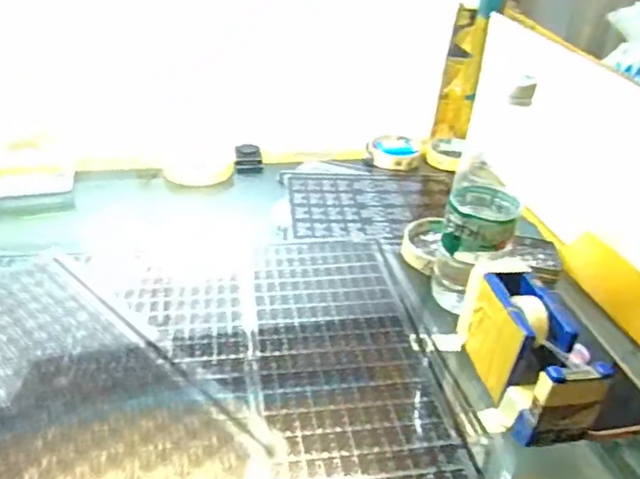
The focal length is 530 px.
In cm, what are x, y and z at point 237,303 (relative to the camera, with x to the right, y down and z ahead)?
(-8.1, 6.2, 51.9)

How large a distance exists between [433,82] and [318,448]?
64.8 cm

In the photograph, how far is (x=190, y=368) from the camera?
1.456ft

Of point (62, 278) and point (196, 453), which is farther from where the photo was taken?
point (62, 278)

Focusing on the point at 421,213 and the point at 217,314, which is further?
the point at 421,213

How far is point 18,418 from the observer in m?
0.394

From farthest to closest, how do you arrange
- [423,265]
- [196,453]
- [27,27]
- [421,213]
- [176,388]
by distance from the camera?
[27,27] > [421,213] > [423,265] > [176,388] > [196,453]

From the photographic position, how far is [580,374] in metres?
0.362

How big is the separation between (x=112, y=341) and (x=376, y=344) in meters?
0.233

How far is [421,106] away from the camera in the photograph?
2.878ft

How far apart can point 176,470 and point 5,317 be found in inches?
9.20

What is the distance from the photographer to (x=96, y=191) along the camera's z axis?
0.769 meters

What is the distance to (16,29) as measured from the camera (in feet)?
2.656

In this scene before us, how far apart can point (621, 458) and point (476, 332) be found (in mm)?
282

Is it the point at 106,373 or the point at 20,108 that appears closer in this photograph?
the point at 106,373

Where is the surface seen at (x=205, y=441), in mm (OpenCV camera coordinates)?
(-83, 146, 386)

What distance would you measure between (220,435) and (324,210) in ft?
1.155

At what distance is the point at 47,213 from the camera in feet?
2.351

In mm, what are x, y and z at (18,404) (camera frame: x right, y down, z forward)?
(-229, 125, 405)

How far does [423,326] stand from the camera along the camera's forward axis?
0.509m

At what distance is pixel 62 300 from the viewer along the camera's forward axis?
50.3 cm

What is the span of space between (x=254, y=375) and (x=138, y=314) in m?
0.132

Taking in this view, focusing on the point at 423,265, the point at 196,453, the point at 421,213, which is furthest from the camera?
the point at 421,213
